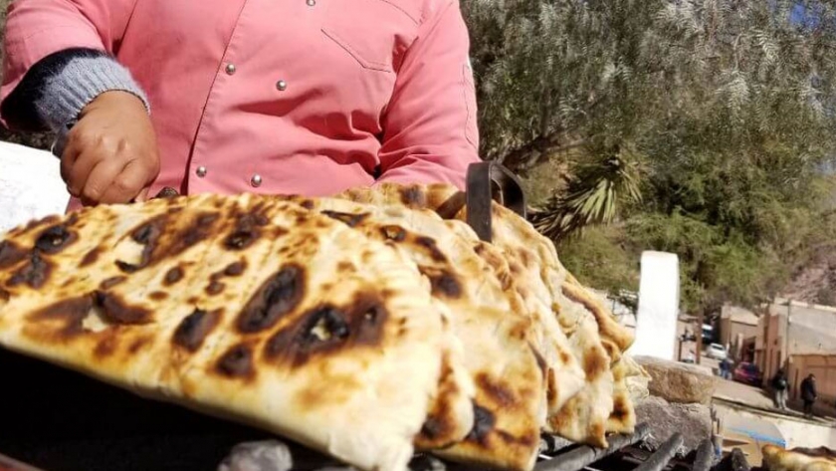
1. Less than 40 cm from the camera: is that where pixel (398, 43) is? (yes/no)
No.
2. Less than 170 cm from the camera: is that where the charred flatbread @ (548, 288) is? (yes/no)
Yes.
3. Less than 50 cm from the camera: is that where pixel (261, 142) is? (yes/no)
No.
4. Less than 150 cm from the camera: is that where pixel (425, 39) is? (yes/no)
Yes.
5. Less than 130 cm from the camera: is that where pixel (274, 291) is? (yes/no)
Yes.
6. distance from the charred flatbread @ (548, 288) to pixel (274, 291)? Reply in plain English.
The estimated distance from pixel (274, 291) to the charred flatbread @ (548, 288) is 22.6 cm.
